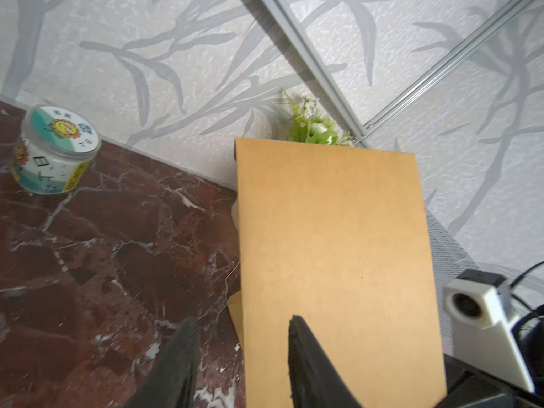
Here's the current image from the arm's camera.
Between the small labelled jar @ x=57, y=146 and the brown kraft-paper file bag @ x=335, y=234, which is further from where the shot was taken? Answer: the small labelled jar
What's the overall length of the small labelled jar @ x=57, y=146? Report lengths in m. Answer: 0.114 m
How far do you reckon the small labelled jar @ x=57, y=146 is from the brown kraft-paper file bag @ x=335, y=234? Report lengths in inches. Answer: 12.8 in
